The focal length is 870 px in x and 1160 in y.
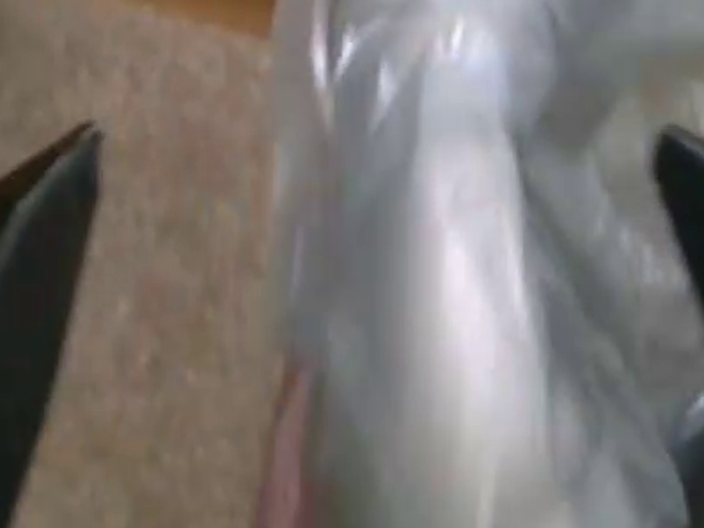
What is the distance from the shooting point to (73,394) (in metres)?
0.361

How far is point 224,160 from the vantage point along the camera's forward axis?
43.2 cm

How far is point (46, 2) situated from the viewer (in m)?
0.439

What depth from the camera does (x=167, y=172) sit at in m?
0.419

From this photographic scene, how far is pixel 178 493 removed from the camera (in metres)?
0.356

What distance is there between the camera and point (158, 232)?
404 mm

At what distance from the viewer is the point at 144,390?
370 millimetres

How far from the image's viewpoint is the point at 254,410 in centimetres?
38.2

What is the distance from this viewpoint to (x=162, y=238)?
403 millimetres
